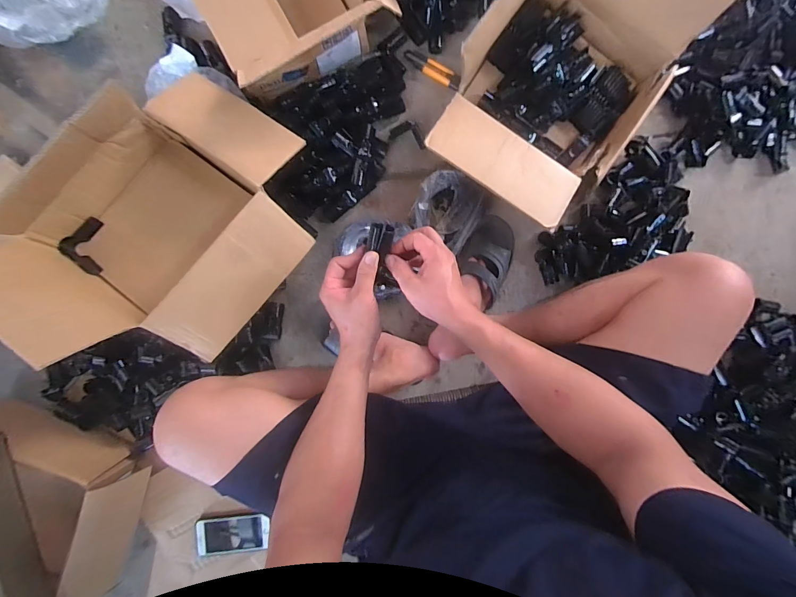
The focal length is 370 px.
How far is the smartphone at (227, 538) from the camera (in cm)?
84.0
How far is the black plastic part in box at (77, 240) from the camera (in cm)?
70.7
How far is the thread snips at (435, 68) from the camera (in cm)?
81.7
